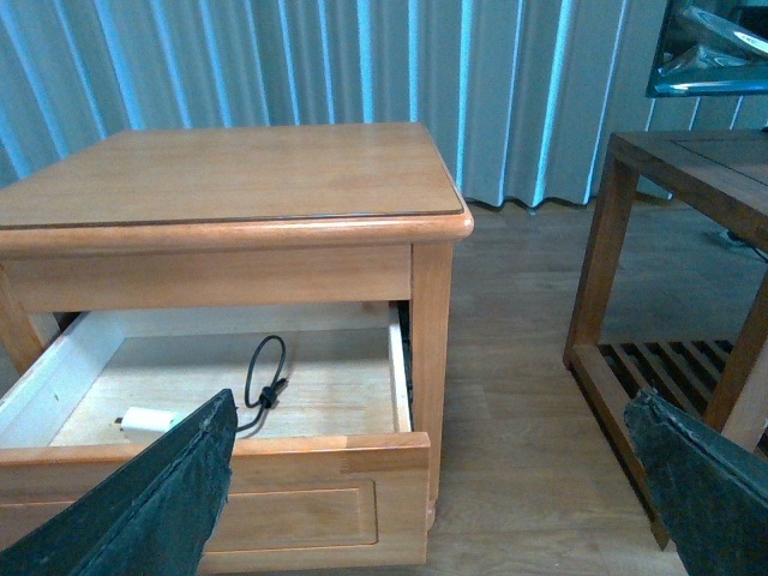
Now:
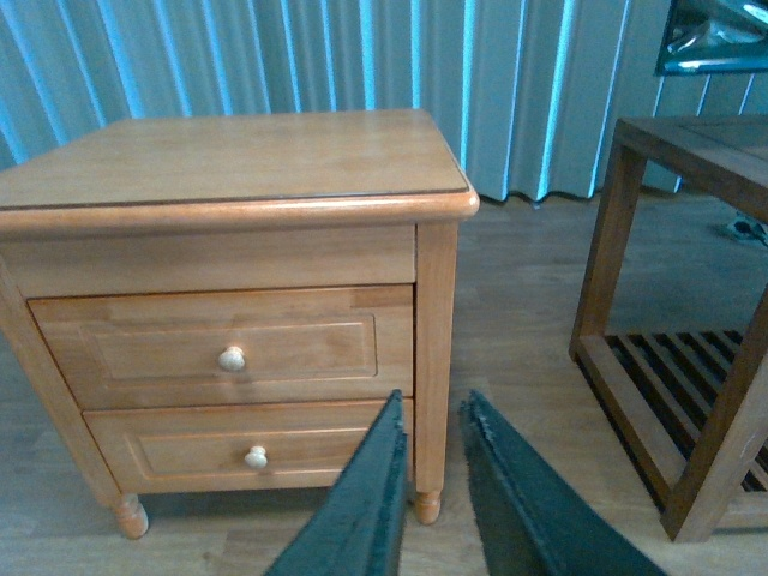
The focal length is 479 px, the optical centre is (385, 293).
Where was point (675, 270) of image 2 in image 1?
[668, 278]
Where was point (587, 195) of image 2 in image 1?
[582, 201]
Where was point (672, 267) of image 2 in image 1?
[665, 274]
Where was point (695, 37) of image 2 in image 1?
[684, 61]
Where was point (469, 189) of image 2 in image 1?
[464, 210]
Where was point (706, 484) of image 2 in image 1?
hidden
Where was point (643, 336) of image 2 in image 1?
[636, 345]
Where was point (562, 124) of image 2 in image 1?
[557, 131]
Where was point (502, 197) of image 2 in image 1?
[498, 203]
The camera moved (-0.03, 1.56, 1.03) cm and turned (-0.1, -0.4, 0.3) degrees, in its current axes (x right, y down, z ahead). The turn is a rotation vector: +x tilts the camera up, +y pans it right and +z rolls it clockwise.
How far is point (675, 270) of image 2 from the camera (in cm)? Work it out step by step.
Same point in image 1: (668, 278)
Lens distortion: small
Corrected for the turn = (668, 278) rotated by (0.1, 0.4, -0.3) degrees = (672, 276)
Shift in y = 276 - 270 = 6 px, too small to triangulate
Estimated depth ~ 123.0 cm
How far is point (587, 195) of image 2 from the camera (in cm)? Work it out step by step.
Same point in image 1: (582, 201)
Lens distortion: small
Corrected for the turn = (582, 201) rotated by (0.1, 0.4, -0.3) degrees = (585, 199)
Shift in y = 199 - 195 = 4 px, too small to triangulate
Estimated depth ~ 160.6 cm
